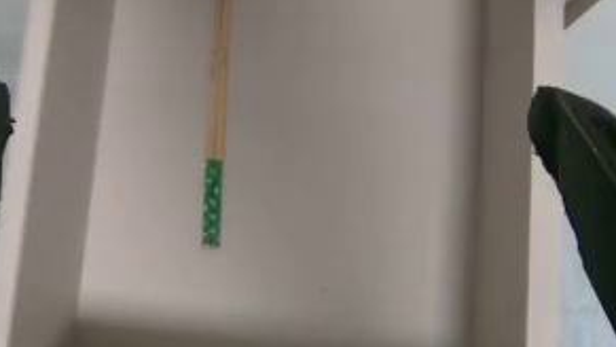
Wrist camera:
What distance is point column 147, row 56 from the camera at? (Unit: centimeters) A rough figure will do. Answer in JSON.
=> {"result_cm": 59}
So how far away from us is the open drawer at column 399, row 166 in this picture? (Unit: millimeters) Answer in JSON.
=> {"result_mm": 590}
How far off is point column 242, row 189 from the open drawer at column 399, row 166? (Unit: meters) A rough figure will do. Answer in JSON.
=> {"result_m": 0.13}
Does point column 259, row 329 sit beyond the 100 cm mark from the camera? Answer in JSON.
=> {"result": false}
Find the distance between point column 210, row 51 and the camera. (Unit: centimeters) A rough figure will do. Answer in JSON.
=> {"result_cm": 59}
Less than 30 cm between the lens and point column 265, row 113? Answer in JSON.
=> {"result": false}
